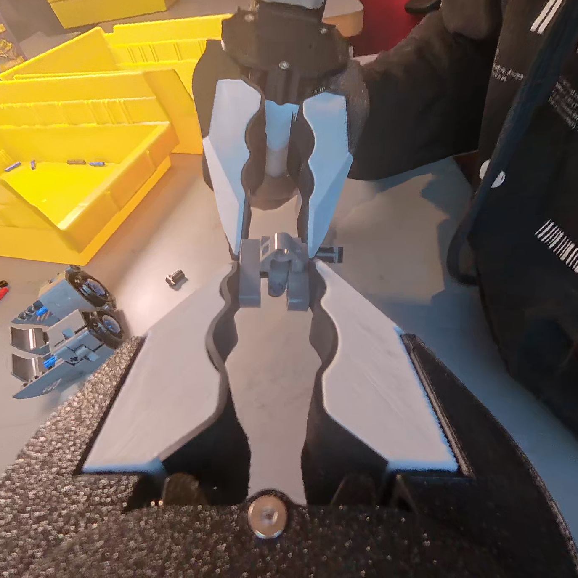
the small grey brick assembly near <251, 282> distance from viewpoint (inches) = 5
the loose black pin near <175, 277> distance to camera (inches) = 12
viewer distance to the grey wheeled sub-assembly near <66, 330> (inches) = 8
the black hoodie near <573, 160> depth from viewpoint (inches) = 7
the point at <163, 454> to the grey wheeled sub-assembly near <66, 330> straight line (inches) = 8
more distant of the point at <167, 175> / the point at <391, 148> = point at <167, 175>
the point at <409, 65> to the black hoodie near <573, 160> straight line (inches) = 8
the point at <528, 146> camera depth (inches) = 8
